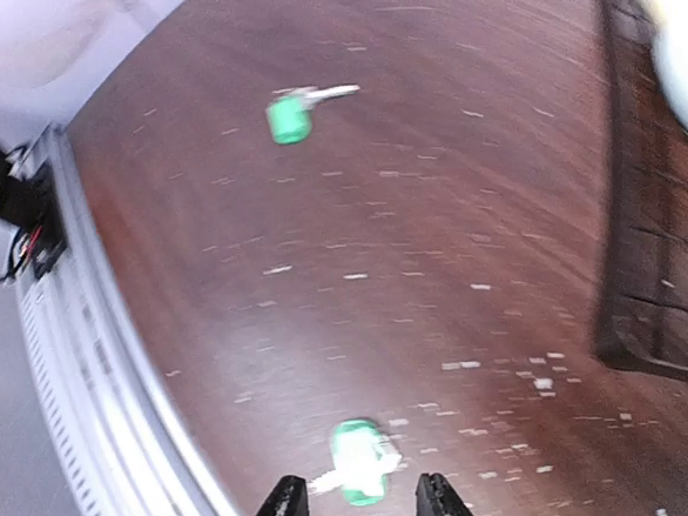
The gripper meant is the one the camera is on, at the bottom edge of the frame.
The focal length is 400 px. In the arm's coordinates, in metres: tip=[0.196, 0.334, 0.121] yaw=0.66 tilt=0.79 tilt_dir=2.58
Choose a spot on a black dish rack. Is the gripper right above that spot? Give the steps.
Black dish rack: pixel (661, 320)
Where the gripper would land: (430, 448)
Gap right in the picture ≈ 0.132 m
Gap up in the picture ≈ 0.052 m
Picture right, in the arm's axes = (cos(yaw), sin(yaw)) = (cos(0.66), sin(0.66)) = (0.790, 0.613)
Picture up, in the arm's axes = (-sin(yaw), cos(yaw)) = (-0.613, 0.790)
Move = gap right × picture right + gap up × picture up = 0.132 × (0.790, 0.613) + 0.052 × (-0.613, 0.790) = (0.072, 0.122) m
Target = tip + move = (0.196, 0.334) + (0.072, 0.122) = (0.268, 0.456) m
Distance to move = √(0.072² + 0.122²) = 0.142 m
Lined up (within 0.02 m)? 0.142 ≥ 0.02, so no
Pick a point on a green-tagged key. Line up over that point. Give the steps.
Green-tagged key: pixel (288, 114)
Where the gripper would land: (430, 448)
Gap right in the picture ≈ -0.089 m
Gap up in the picture ≈ 0.234 m
Picture right, in the arm's axes = (cos(yaw), sin(yaw)) = (cos(0.66), sin(0.66)) = (0.790, 0.613)
Picture up, in the arm's axes = (-sin(yaw), cos(yaw)) = (-0.613, 0.790)
Move = gap right × picture right + gap up × picture up = -0.089 × (0.790, 0.613) + 0.234 × (-0.613, 0.790) = (-0.214, 0.130) m
Target = tip + move = (0.196, 0.334) + (-0.214, 0.130) = (-0.018, 0.464) m
Distance to move = √((-0.214)² + 0.130²) = 0.250 m
Already lined up (within 0.02 m)? 0.250 ≥ 0.02, so no
